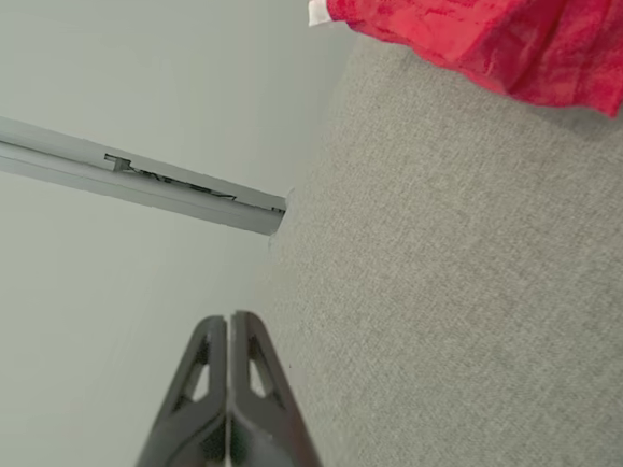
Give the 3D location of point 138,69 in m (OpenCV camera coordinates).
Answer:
(-0.233, -0.222, 0.711)

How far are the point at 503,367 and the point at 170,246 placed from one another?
0.670m

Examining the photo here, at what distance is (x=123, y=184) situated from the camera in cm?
75.1

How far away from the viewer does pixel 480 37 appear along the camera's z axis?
17.6 cm

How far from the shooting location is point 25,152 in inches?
27.50

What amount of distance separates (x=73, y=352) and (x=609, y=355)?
82.8cm

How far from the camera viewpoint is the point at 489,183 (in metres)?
0.231

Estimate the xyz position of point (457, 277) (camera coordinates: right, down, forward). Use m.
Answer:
(0.058, 0.018, 0.228)

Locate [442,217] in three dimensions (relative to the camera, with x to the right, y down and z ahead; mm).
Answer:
(57, -6, 252)

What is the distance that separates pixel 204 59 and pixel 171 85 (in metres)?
0.056

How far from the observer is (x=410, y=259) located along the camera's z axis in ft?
0.868

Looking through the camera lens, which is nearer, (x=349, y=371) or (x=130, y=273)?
(x=349, y=371)

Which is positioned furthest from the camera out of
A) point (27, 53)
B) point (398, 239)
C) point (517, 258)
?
point (27, 53)

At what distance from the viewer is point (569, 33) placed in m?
0.165

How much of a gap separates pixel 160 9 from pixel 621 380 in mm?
690

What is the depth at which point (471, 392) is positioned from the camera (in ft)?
0.656

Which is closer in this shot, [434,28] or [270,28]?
[434,28]

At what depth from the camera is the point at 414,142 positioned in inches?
11.74

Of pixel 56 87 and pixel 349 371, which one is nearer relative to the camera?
pixel 349 371

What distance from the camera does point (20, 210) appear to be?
2.402ft

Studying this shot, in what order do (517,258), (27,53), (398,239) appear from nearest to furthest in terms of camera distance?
(517,258) → (398,239) → (27,53)

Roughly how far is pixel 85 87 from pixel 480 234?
2.095 feet

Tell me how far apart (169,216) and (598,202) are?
0.677 metres
